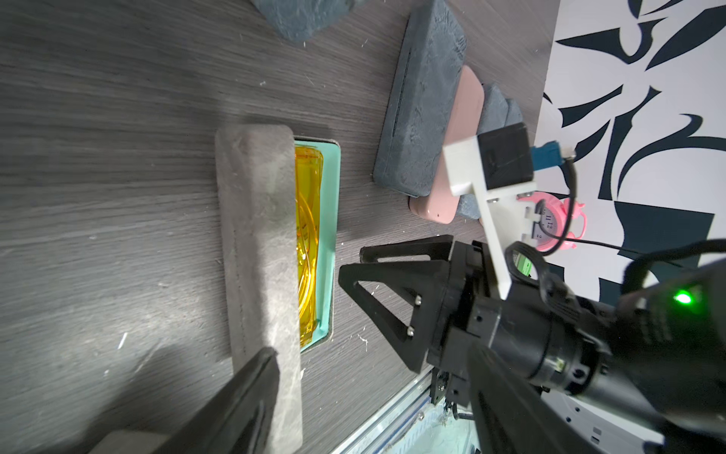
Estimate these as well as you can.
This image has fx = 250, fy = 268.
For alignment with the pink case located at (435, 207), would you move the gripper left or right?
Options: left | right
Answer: right
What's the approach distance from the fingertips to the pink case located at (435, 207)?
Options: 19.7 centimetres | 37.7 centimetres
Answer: 19.7 centimetres
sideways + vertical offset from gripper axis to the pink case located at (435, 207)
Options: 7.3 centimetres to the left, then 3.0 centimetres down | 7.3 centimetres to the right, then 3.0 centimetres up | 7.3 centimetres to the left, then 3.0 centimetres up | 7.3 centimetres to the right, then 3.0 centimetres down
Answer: 7.3 centimetres to the right, then 3.0 centimetres down
